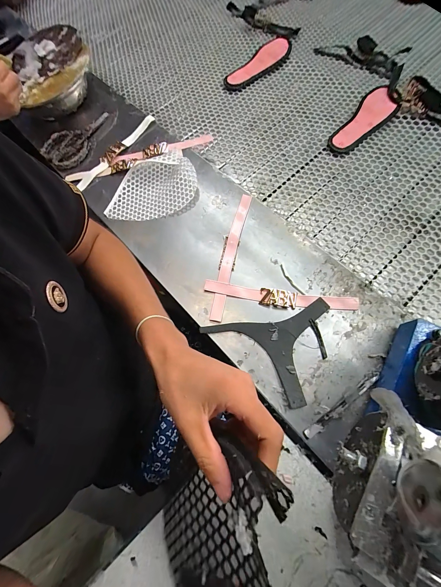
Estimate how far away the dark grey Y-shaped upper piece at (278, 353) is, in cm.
38.2
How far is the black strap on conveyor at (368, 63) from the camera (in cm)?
60.6
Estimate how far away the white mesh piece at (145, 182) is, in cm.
49.8
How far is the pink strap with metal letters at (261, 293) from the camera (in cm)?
41.3
